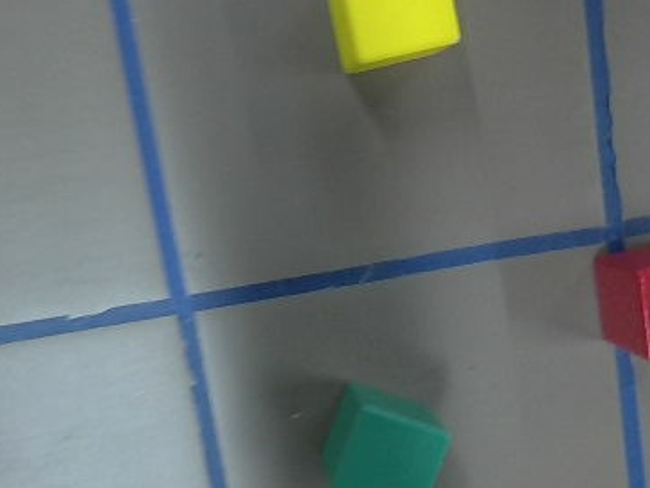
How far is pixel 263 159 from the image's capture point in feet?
1.462

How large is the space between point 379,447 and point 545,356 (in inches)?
4.68

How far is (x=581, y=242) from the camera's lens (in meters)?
0.474

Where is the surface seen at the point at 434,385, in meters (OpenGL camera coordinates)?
(0.061, -0.080, -0.472)

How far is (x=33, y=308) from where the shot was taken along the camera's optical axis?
0.437 metres

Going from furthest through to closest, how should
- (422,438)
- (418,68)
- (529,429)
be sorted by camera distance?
(529,429)
(418,68)
(422,438)

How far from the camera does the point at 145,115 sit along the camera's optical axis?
17.13 inches

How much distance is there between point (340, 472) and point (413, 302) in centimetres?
10.4

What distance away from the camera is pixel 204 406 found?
0.455m

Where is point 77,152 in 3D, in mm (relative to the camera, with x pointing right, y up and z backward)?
(-131, 49, -432)

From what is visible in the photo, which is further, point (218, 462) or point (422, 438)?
point (218, 462)

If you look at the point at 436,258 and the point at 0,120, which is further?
the point at 436,258

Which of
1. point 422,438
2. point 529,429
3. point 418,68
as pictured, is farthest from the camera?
point 529,429

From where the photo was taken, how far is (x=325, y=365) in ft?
1.516

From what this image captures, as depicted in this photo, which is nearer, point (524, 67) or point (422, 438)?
point (422, 438)

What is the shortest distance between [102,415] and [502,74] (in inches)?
11.22

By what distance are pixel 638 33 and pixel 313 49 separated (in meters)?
0.172

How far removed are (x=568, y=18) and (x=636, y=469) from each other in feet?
0.838

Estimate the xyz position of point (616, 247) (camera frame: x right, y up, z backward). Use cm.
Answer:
(16.0, -0.3, -47.7)

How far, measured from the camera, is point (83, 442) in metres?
0.448

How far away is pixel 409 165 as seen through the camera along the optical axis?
1.498ft

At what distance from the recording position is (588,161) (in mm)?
470

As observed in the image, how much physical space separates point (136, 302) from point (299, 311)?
0.090 metres
